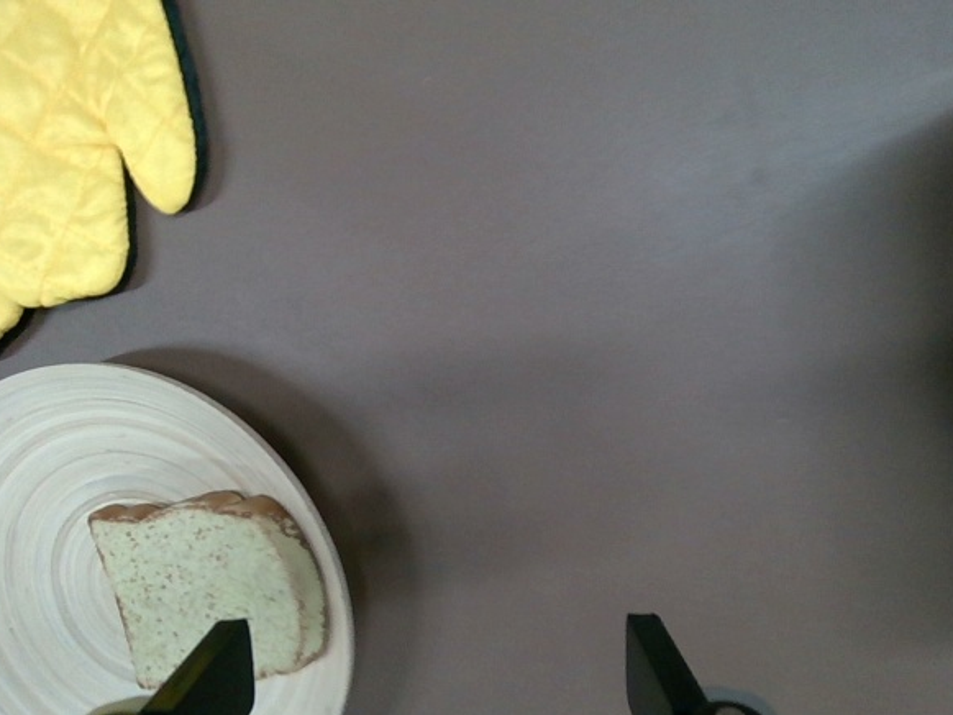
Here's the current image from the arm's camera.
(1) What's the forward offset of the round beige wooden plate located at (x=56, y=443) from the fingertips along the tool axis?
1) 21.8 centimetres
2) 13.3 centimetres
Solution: 1
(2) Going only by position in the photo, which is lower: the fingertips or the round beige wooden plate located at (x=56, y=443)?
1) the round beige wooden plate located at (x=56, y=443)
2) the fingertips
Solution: 2
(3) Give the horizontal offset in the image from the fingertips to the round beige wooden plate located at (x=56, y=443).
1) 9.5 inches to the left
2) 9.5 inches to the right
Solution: 1
